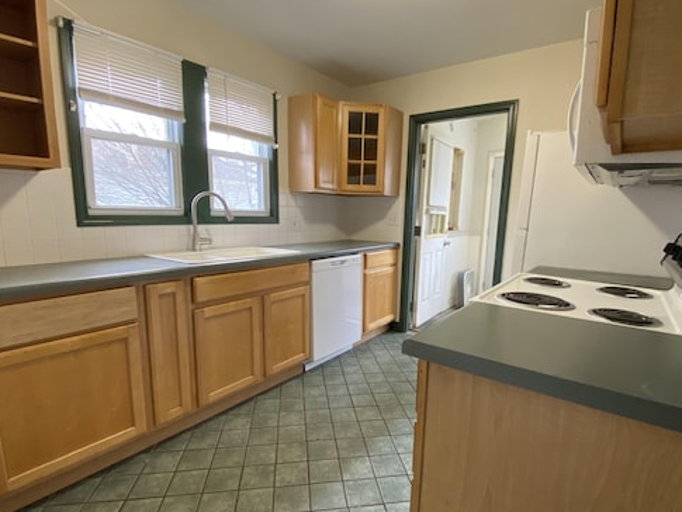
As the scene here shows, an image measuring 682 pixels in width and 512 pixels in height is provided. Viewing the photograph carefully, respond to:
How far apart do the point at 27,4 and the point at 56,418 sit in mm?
1734

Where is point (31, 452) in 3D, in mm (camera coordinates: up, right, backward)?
(-762, -1193, -1397)

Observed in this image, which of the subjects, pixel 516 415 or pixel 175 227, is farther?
pixel 175 227

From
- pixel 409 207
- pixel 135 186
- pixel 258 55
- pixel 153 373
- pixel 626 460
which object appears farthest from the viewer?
pixel 409 207

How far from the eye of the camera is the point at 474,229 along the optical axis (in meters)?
4.97

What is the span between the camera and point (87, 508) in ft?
4.77

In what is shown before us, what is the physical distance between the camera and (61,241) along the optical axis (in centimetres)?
192

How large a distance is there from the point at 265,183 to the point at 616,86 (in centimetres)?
262

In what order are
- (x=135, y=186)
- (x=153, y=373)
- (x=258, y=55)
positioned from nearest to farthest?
(x=153, y=373)
(x=135, y=186)
(x=258, y=55)

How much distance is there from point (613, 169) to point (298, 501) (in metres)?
1.73

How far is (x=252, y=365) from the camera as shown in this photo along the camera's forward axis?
87.8 inches

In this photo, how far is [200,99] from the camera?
2.48 metres

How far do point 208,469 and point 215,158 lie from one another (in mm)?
1973

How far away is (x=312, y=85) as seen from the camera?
3.29m

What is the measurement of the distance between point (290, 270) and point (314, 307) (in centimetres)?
37

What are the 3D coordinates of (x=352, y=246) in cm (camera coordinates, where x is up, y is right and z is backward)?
(7, 10, -307)

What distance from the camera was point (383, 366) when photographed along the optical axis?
9.30ft

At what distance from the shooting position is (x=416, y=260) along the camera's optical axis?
140 inches

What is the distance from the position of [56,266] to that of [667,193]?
3028mm

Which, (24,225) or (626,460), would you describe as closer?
(626,460)

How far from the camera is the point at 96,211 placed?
2.06 m

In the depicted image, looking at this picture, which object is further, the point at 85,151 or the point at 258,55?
the point at 258,55

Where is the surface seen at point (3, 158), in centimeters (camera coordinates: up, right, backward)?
(39, -136, -153)
